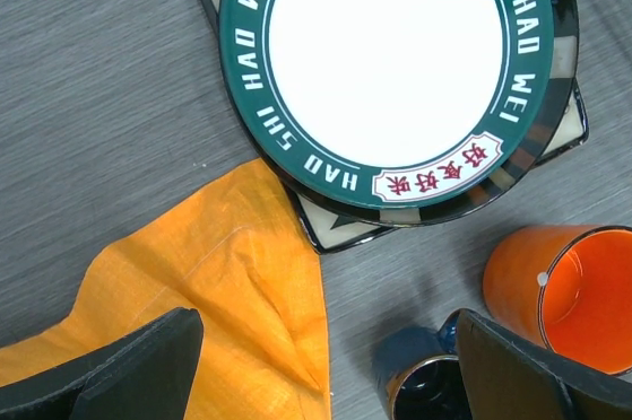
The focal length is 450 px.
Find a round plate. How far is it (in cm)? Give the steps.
Location: (353, 105)
Edges: (235, 103), (540, 103)
Size in the image = 540 - 235 = 305 px
Real size ~ 18.6 cm
Depth = focal length * real size / size in the image = 450 * 18.6 / 305 = 27.4 cm
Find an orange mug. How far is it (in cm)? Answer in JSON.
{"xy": [589, 291], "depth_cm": 32.2}
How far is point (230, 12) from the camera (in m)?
0.25
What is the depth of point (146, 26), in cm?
28.3
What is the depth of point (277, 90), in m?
0.27
